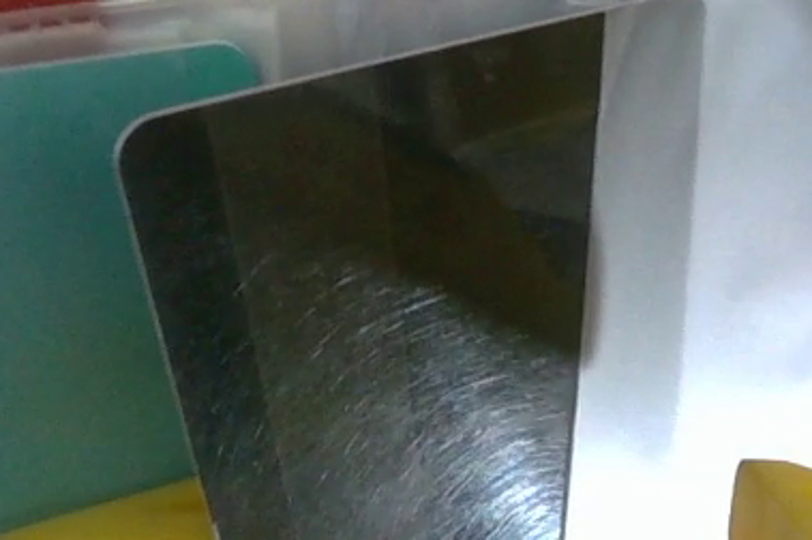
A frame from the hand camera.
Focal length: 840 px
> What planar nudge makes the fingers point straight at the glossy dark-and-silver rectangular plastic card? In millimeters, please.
Approximately 11mm to the left and 26mm up.
